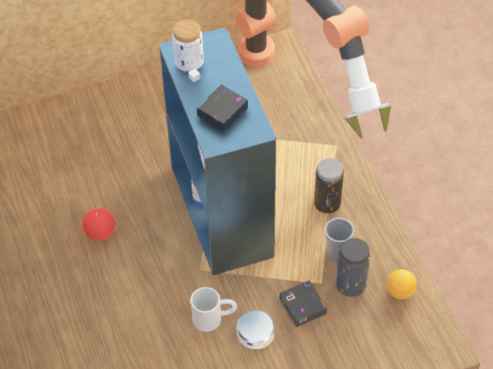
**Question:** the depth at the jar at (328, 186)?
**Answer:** approx. 279 cm

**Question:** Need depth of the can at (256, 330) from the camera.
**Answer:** approx. 265 cm

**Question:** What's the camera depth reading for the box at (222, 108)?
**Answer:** approx. 246 cm

